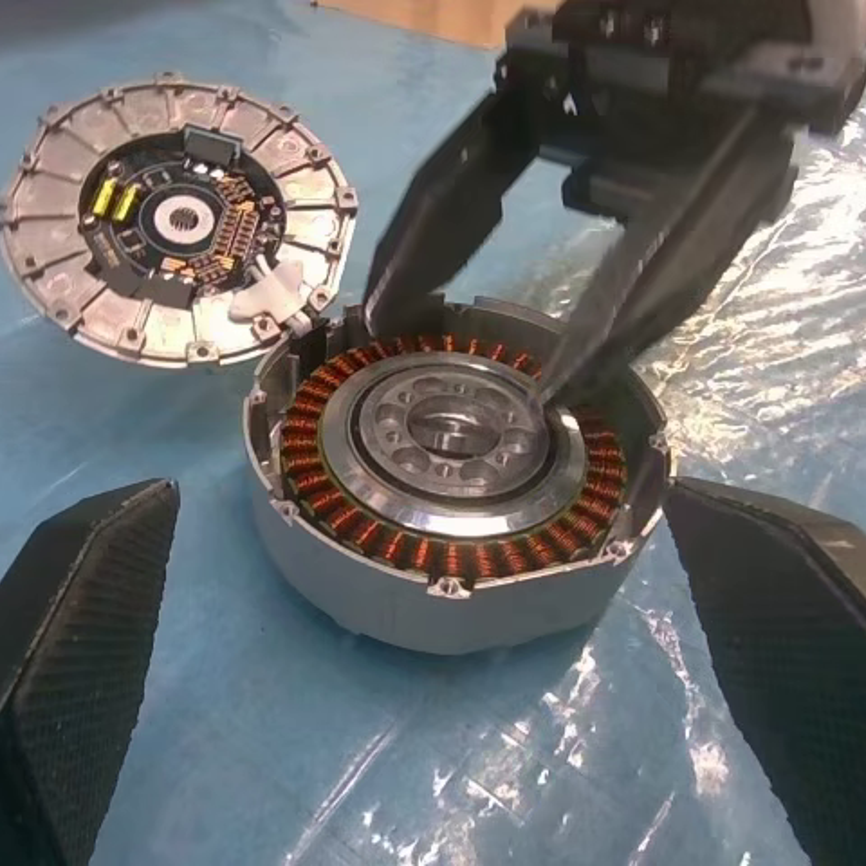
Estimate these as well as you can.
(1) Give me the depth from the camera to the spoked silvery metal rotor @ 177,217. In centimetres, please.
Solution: roughly 18.6 cm
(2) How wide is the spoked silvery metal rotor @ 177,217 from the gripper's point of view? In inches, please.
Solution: roughly 3.4 in
